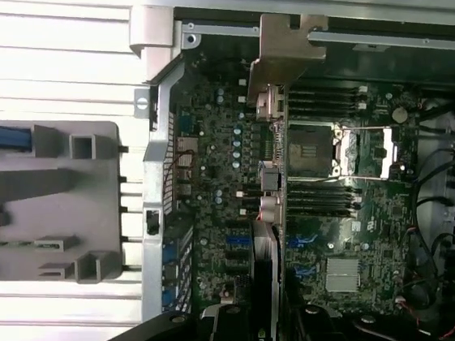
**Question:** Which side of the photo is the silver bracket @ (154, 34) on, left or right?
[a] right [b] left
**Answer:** [b] left

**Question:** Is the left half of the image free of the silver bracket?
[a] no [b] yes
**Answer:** [a] no

